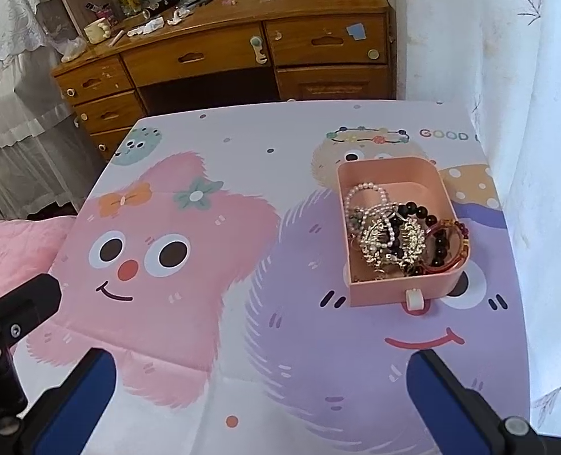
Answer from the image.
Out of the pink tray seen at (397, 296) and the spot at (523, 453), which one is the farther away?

The pink tray seen at (397, 296)

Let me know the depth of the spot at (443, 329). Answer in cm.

32.3 cm

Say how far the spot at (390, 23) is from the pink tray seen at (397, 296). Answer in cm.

81.2 cm

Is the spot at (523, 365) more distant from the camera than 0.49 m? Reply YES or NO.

NO

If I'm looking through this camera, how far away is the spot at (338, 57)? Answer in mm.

908 mm

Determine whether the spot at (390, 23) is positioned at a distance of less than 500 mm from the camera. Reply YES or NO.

NO

